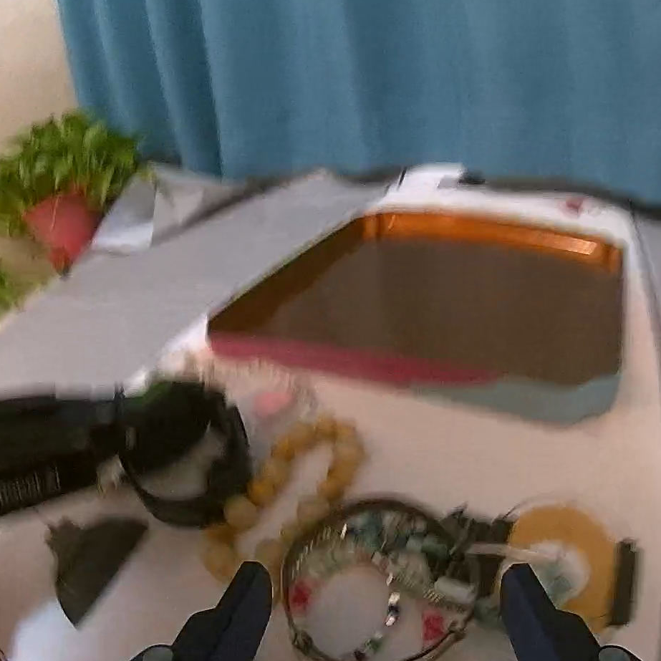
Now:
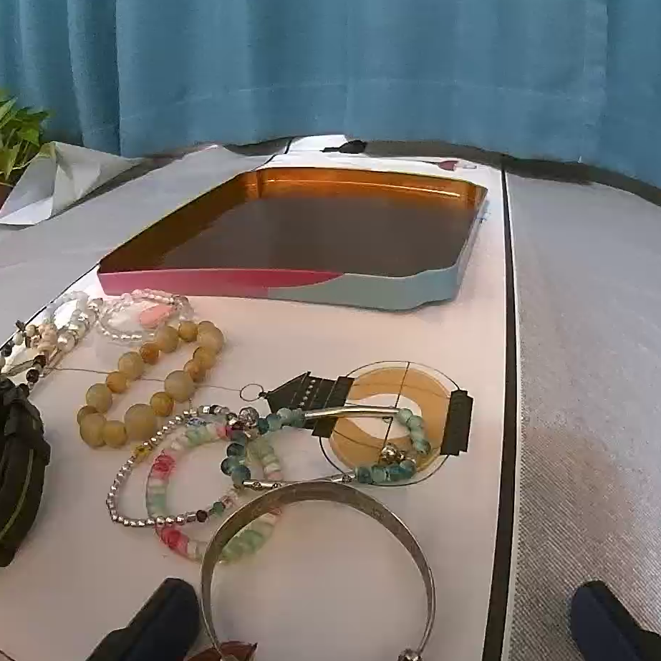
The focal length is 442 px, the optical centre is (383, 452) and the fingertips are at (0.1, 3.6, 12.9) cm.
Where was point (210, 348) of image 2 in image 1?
[349, 463]
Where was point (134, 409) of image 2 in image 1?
[265, 545]
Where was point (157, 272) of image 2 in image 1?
[277, 339]
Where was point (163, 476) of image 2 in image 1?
[302, 610]
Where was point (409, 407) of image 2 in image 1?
[572, 559]
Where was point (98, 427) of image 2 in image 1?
[224, 563]
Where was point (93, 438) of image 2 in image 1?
[219, 574]
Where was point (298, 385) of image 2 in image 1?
[451, 528]
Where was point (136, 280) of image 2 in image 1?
[252, 345]
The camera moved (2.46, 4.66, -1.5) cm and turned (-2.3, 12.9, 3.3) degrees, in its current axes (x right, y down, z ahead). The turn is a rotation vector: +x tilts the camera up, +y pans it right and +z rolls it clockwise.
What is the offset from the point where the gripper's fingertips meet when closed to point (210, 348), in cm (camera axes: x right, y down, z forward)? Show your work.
Same point in image 1: (349, 463)
Lens distortion: too large to triangulate
Depth ~ 18.8 cm
Right of the camera ~ -7.9 cm
Down from the camera ~ -4.8 cm
From the fingertips = (right, down, depth) - fingertips = (-7.9, -4.8, 18.8) - (0.1, 3.6, 12.9) = (-8.0, -8.4, 5.9) cm
Between the fingers? no
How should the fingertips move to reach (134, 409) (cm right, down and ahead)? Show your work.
Same point in image 1: (265, 545)
Lens distortion: large, but it mostly cancels out here
Corrected for the turn = (265, 545) rotated by (2.3, -12.9, -3.3) degrees = (157, 544)
Parallax in y = 544 - 409 = 135 px
Pixels from centre = 544 - 452 = 92 px
Depth = (focal length * move down - pixels from centre * move ahead) / parallax = (442 * 4.66 - 92 * (-1.5)) / 135 = (2059.72 - (-138)) / 135 = 2197.72 / 135 = 16.3 cm
Right of the camera ~ -10.4 cm
Down from the camera ~ -1.8 cm
From the fingertips = (right, down, depth) - fingertips = (-10.4, -1.8, 16.3) - (0.1, 3.6, 12.9) = (-10.5, -5.4, 3.4) cm
Between the fingers? no
